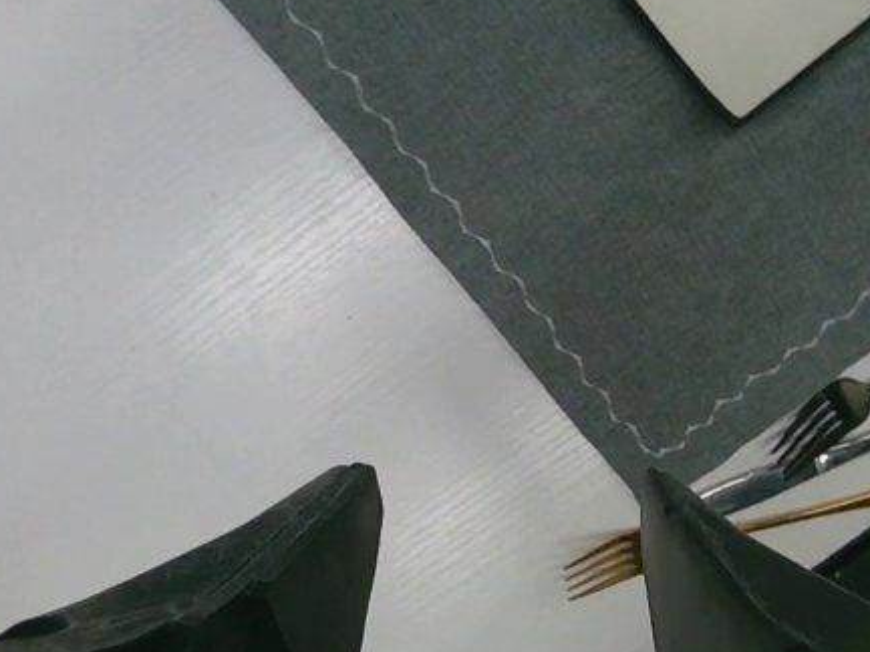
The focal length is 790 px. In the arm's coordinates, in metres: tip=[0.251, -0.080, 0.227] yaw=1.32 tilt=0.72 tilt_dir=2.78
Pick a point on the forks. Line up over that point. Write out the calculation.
Forks: pixel (824, 431)
Going straight down, the gripper lands at: (484, 345)
Offset right in the picture ≈ 0.165 m
Offset up in the picture ≈ -0.043 m
Picture right, in the arm's axes = (cos(yaw), sin(yaw)) = (cos(1.32), sin(1.32)) = (0.248, 0.969)
Picture up, in the arm's axes = (-sin(yaw), cos(yaw)) = (-0.969, 0.248)
Move = offset right × picture right + offset up × picture up = 0.165 × (0.248, 0.969) + (-0.043) × (-0.969, 0.248) = (0.083, 0.149) m
Target = tip + move = (0.251, -0.080) + (0.083, 0.149) = (0.334, 0.069) m
Length of the move = √(0.083² + 0.149²) = 0.171 m
Lined up before moving (within 0.02 m)? 0.171 ≥ 0.02, so no
